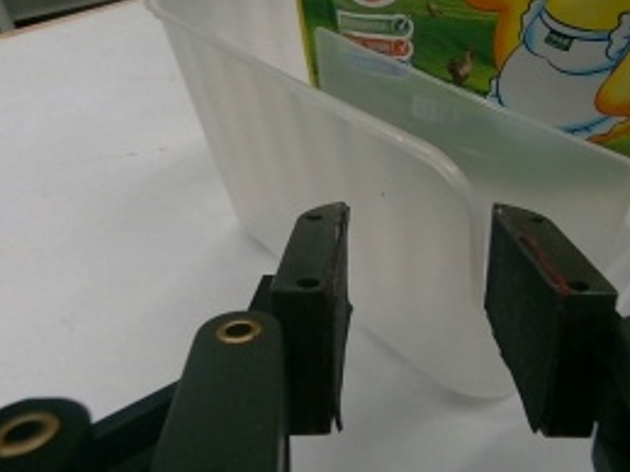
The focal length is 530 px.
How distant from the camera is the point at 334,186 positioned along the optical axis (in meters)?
0.141

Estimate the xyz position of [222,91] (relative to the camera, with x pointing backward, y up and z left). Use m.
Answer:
(-0.166, 0.045, 0.028)

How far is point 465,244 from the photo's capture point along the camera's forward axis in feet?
0.339

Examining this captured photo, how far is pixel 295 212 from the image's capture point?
0.174m

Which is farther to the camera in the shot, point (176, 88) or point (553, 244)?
point (176, 88)

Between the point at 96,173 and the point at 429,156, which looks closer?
the point at 429,156

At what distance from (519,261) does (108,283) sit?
0.529 ft

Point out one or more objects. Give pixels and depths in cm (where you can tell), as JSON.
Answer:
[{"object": "tub wall", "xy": [424, 208], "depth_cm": 10.7}, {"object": "pouch", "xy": [558, 37]}]

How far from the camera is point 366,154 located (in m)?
0.113

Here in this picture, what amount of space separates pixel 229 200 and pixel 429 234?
114mm

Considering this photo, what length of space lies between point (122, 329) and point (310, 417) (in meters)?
0.126

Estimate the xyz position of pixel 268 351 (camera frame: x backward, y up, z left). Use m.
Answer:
(-0.067, -0.014, 0.006)

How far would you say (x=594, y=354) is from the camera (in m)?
0.071

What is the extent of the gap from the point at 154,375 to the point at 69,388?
0.026 meters

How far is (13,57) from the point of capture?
0.337m

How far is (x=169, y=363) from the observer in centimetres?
17.6

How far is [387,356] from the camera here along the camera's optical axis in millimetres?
171

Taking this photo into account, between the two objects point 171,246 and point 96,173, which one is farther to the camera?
point 96,173
